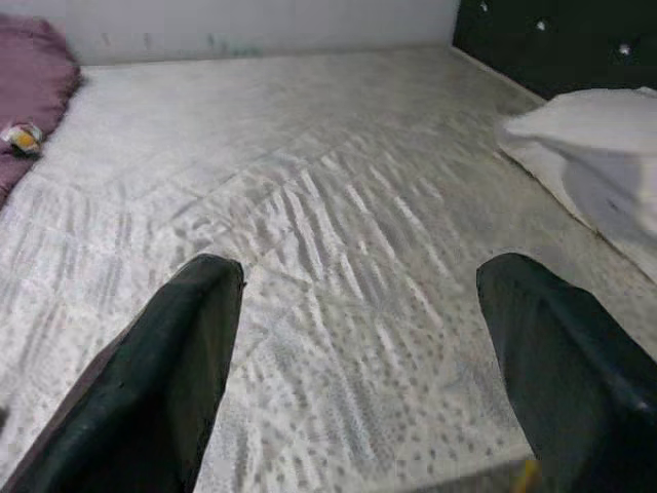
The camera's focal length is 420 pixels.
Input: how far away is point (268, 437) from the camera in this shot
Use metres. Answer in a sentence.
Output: Point (268, 437) sits 0.413 metres from the camera.
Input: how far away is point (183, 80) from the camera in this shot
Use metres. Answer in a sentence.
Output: Point (183, 80) sits 1.134 metres from the camera.
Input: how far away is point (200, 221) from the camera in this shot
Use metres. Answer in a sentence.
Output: Point (200, 221) sits 0.673 metres from the camera.
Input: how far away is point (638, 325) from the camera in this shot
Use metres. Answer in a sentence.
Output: Point (638, 325) sits 0.538 metres from the camera.
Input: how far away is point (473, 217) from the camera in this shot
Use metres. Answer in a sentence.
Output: Point (473, 217) sits 0.700 metres from the camera.
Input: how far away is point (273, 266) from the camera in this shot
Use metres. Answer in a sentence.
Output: Point (273, 266) sits 0.595 metres from the camera.
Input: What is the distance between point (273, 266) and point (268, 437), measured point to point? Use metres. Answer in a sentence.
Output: Measured point to point, point (273, 266) and point (268, 437) are 0.242 metres apart.
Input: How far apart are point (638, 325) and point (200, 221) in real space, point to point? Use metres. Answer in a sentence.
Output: The Euclidean distance from point (638, 325) to point (200, 221) measures 0.633 metres.
